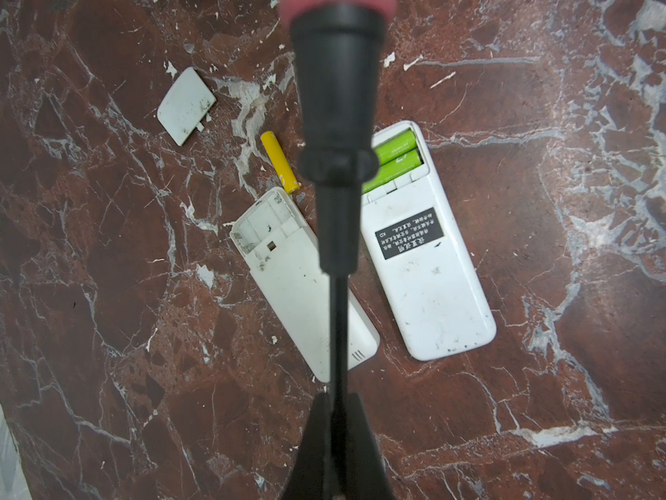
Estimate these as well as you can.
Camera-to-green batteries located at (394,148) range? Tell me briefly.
I'd say 16.7 cm.

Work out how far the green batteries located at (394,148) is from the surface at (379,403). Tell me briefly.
It's about 16.5 cm.

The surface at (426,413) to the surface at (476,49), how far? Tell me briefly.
Straight line: 21.9 cm.

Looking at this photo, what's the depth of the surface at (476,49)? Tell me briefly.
It's about 15.9 cm away.

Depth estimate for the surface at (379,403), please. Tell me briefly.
The surface at (379,403) sits about 20.4 cm away.

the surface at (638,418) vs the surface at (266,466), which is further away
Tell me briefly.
The surface at (266,466) is further away.

